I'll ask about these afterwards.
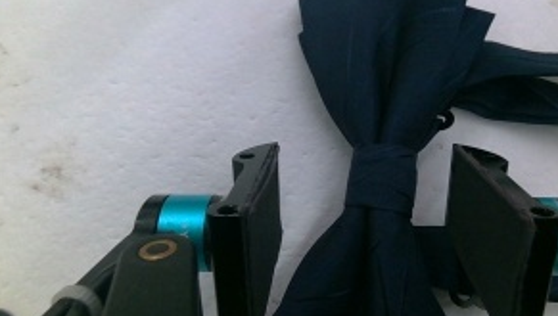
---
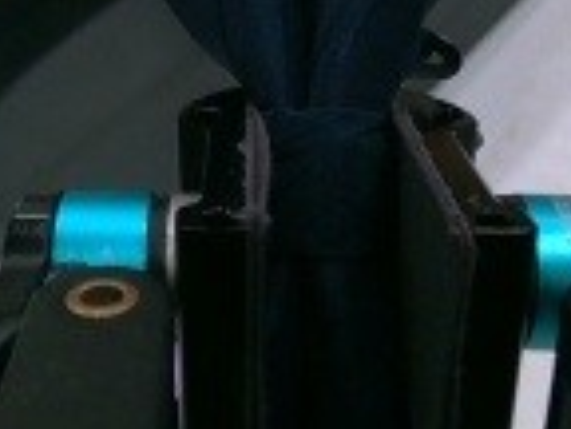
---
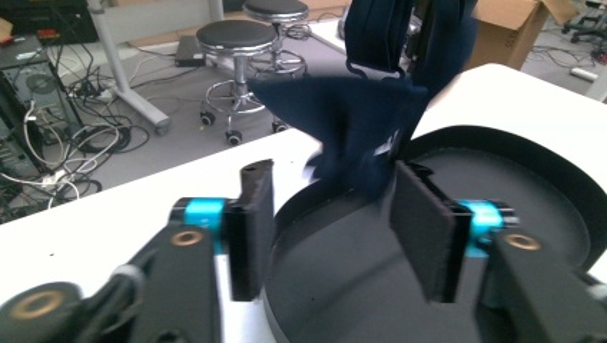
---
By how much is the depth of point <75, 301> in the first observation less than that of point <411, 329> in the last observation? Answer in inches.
5.0 inches
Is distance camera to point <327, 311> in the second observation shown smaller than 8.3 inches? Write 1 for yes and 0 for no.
1
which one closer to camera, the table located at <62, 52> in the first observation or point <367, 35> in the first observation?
point <367, 35> in the first observation
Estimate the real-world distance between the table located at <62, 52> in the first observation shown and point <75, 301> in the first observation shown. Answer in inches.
approx. 4.0 inches
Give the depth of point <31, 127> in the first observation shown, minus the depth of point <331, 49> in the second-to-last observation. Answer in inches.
1.9 inches
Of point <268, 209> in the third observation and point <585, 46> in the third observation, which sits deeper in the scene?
point <585, 46> in the third observation
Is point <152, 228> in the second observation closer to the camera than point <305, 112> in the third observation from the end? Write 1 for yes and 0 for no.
1
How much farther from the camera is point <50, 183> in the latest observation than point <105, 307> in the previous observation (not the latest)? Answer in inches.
40.7 inches
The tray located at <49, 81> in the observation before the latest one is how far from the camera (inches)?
approx. 12.7 inches
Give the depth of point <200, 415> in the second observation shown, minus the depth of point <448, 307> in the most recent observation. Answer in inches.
-4.7 inches
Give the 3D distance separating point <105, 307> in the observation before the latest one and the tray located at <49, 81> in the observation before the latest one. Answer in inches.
approx. 10.7 inches
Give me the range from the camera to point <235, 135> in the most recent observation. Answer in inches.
approx. 53.9 inches
